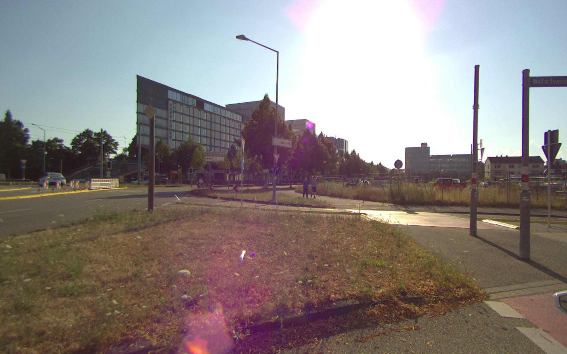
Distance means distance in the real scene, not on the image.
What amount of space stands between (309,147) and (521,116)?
59.2m

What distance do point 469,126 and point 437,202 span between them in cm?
1034

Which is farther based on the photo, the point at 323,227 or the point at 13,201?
the point at 13,201

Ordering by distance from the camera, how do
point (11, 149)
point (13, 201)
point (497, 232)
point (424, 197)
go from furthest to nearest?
point (11, 149)
point (424, 197)
point (13, 201)
point (497, 232)

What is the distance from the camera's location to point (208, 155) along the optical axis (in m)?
37.6

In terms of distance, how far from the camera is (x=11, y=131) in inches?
2009

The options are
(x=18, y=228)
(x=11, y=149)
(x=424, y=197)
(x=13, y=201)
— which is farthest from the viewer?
(x=11, y=149)

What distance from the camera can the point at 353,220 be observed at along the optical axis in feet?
27.9

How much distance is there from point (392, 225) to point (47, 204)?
13.2 m

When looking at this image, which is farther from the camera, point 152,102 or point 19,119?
point 19,119

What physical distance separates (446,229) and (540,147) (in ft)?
18.2

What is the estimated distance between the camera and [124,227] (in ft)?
22.4

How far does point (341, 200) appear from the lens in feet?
62.8

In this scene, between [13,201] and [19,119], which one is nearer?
[13,201]

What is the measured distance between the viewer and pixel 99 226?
687 centimetres

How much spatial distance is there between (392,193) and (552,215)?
8138 mm

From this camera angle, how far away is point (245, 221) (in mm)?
8167

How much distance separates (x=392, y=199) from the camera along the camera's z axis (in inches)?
747

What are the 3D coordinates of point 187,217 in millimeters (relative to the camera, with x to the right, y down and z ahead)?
(-2858, 1072, 8428)

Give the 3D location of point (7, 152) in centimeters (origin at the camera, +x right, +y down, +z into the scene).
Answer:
(-4795, -440, 5017)

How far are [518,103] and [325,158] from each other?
220ft

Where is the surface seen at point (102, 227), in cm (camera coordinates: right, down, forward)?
(-422, 108, 670)

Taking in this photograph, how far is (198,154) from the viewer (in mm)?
66856
